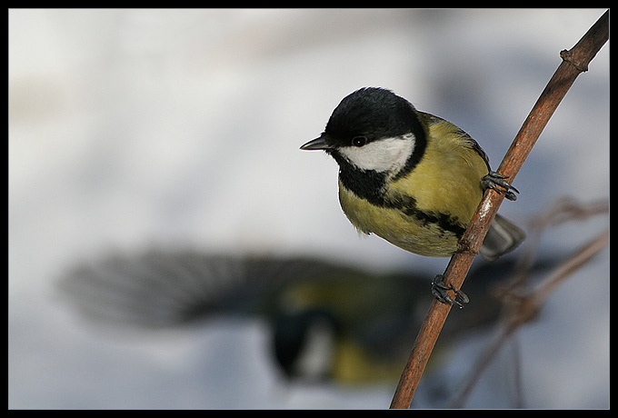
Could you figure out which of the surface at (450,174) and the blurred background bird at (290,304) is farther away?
blurred background bird at (290,304)
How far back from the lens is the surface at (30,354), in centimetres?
39.0
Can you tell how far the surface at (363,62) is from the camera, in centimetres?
41.6
